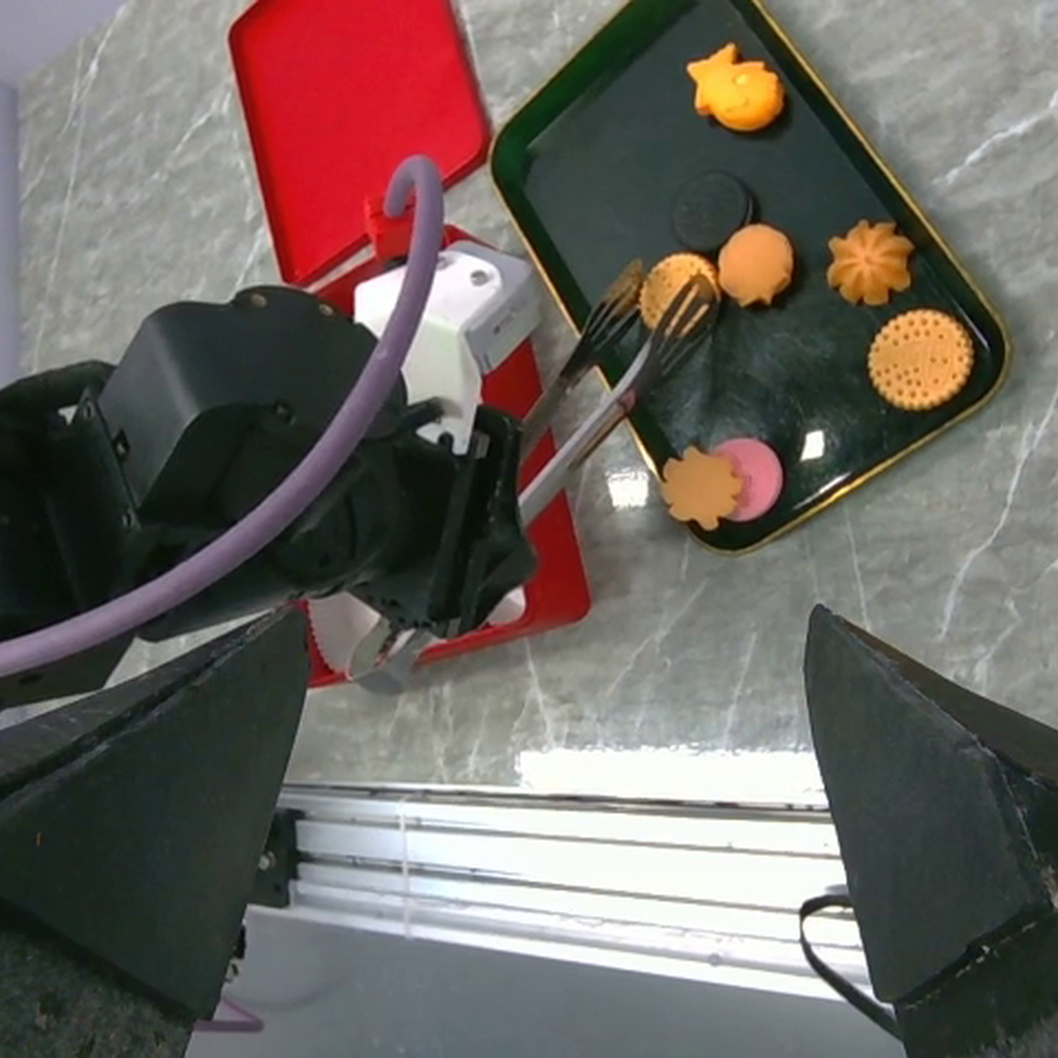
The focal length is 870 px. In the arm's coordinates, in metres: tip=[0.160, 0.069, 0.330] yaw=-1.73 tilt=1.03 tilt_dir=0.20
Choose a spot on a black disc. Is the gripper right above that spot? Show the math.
Black disc: pixel (708, 214)
Where the gripper would land: (911, 589)
Offset right in the image: about -0.102 m
Offset up in the image: about 0.208 m
Image right, in the arm's axes = (cos(yaw), sin(yaw)) = (cos(-1.73), sin(-1.73)) = (-0.159, -0.987)
Image up, in the arm's axes = (-sin(yaw), cos(yaw)) = (0.987, -0.159)
Move = offset right * image right + offset up * image up = -0.102 * (-0.159, -0.987) + 0.208 * (0.987, -0.159) = (0.222, 0.068) m
New position = tip + move = (0.160, 0.069) + (0.222, 0.068) = (0.382, 0.137) m
Length of the move = sqrt(0.222^2 + 0.068^2) = 0.232 m
Lined up (within 0.02 m)? 0.232 >= 0.02, so no
